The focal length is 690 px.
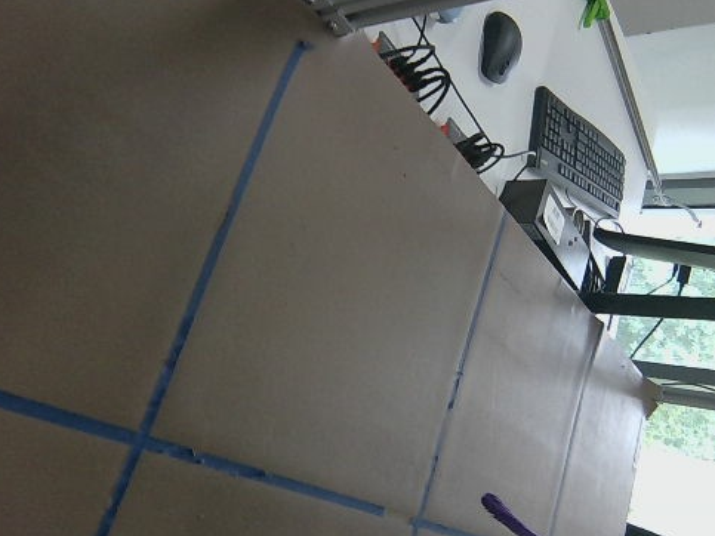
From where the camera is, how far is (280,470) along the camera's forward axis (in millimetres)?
582

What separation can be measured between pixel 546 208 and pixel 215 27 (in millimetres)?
697

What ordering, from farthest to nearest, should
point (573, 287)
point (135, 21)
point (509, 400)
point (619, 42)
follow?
point (619, 42) > point (573, 287) > point (509, 400) > point (135, 21)

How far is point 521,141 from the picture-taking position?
1.140m

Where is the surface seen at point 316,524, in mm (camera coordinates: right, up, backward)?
(-38, -234, -622)

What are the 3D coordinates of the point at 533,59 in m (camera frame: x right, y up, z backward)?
(0.295, 0.348, -1.159)

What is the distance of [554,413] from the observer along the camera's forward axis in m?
1.050

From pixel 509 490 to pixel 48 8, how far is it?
0.806 m

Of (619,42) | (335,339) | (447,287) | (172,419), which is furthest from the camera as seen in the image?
(619,42)

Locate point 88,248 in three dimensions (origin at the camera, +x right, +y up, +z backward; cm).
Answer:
(-17.0, 1.3, -43.6)

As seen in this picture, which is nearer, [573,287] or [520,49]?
[520,49]

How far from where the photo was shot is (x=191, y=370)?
1.654 ft

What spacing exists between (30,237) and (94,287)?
0.170 feet

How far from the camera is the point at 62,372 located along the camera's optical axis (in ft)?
1.398

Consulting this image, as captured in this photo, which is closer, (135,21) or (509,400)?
(135,21)

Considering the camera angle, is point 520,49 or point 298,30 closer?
point 298,30

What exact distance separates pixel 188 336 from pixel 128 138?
0.477ft

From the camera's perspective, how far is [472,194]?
2.683ft

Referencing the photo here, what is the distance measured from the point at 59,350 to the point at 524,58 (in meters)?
0.932

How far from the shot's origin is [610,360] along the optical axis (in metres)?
1.250

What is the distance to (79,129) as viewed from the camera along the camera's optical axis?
42.8 cm

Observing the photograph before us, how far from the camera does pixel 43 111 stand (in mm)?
410

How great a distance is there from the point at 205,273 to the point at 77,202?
11.0cm
